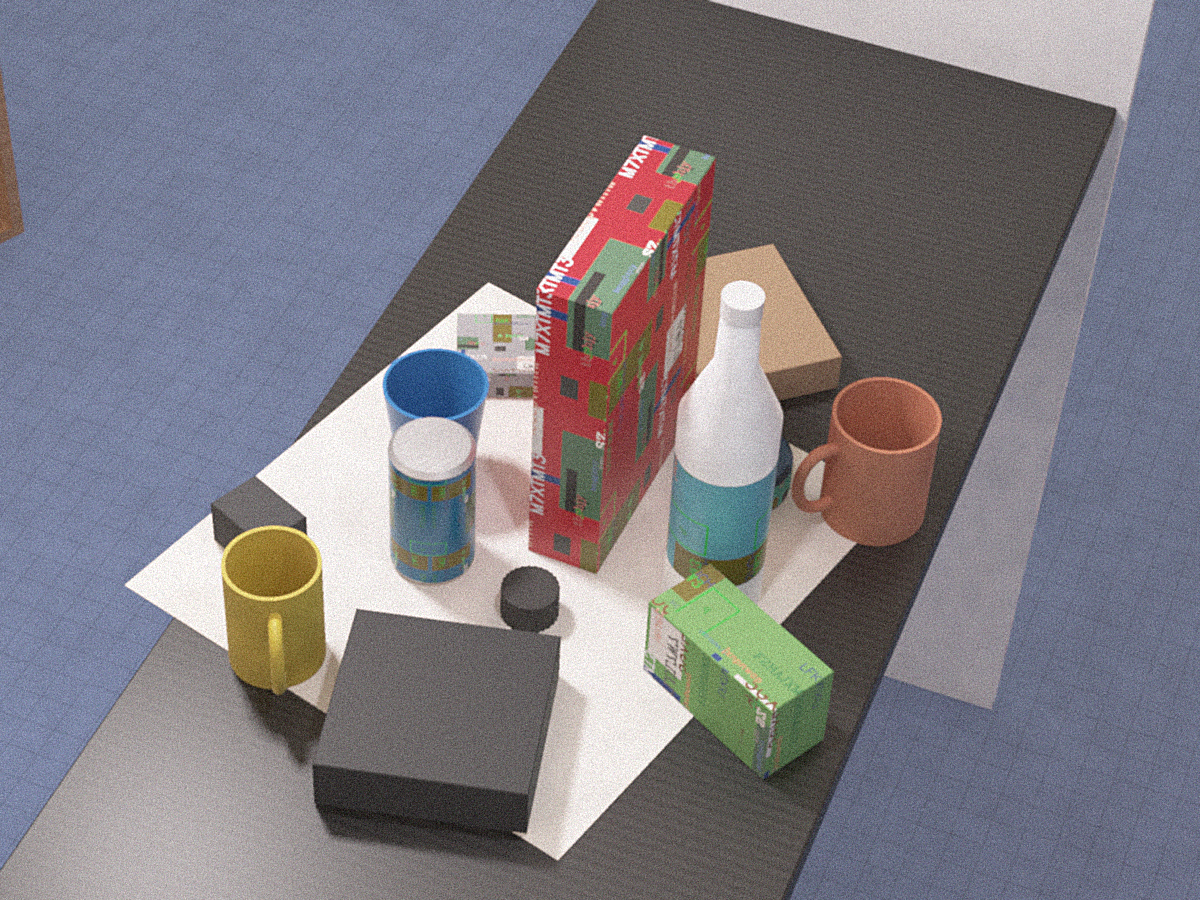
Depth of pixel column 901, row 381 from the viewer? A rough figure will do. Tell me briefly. That's 2.1 m.
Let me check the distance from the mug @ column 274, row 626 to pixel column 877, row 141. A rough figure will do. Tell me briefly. I'd say 0.8 m.
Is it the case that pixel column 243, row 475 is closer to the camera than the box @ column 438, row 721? no
